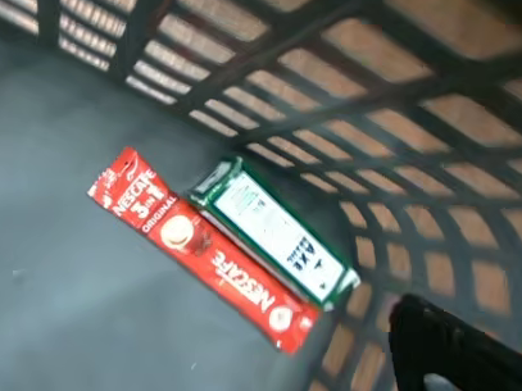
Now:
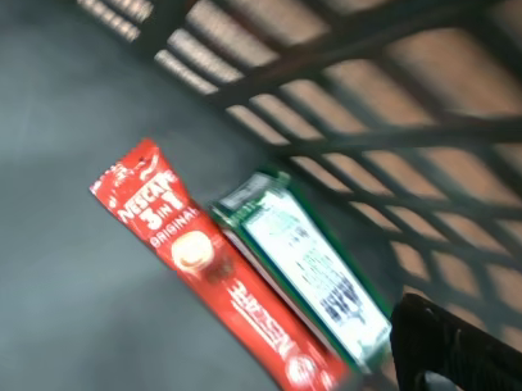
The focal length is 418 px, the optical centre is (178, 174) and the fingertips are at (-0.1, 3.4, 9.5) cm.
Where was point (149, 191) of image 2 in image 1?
[135, 188]
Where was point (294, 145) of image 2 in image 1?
[243, 135]
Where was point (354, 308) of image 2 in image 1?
[315, 259]
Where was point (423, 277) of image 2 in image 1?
[363, 226]
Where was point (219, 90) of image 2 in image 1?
[178, 101]
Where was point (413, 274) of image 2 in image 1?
[356, 225]
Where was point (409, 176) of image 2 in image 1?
[327, 145]
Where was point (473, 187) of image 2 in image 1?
[367, 146]
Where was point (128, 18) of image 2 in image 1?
[99, 53]
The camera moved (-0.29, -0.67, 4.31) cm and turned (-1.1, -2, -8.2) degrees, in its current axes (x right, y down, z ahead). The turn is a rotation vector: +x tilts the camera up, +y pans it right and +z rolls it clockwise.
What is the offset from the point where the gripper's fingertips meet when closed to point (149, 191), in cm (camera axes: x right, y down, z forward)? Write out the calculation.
Match in image 1: (135, 188)
Lens distortion: small
Corrected for the turn = (135, 188) rotated by (1.1, 2, 8.2) degrees = (149, 175)
Shift in y = 175 - 191 = -16 px
Pixels from centre = 175 - 174 = 1 px
Depth = (focal length · move down - pixels from centre · move ahead) / shift = (418 · (-0.67) - 1 · 4.31) / (-16) = (-280.06 - 4.31) / (-16) = -284.37 / (-16) = 17.8 cm
Right of the camera = (x - centre x) · depth / focal length = (149 - 178) · 17.8 / 418 = -1.2 cm
Down from the camera = (y - centre y) · depth / focal length = (191 - 174) · 17.8 / 418 = 0.7 cm
Offset = (right, down, depth) - fingertips = (-1.2, 0.7, 17.8) - (-0.1, 3.4, 9.5) = (-1.1, -2.7, 8.3) cm
Between the fingers? no
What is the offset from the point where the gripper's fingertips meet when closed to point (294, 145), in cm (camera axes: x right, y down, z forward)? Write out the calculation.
Match in image 1: (243, 135)
Lens distortion: small
Corrected for the turn = (243, 135) rotated by (1.1, 2, 8.2) degrees = (264, 137)
Shift in x = 264 - 294 = -30 px
Pixels from centre = 264 - 178 = 86 px
Depth = (focal length · move right - pixels from centre · move ahead) / shift = (418 · (-0.29) - 86 · 4.31) / (-30) = (-121.22 - 370.66) / (-30) = -491.88 / (-30) = 16.4 cm
Right of the camera = (x - centre x) · depth / focal length = (294 - 178) · 16.4 / 418 = 4.6 cm
Down from the camera = (y - centre y) · depth / focal length = (145 - 174) · 16.4 / 418 = -1.1 cm
Offset = (right, down, depth) - fingertips = (4.6, -1.1, 16.4) - (-0.1, 3.4, 9.5) = (4.7, -4.5, 6.9) cm
Between the fingers? no
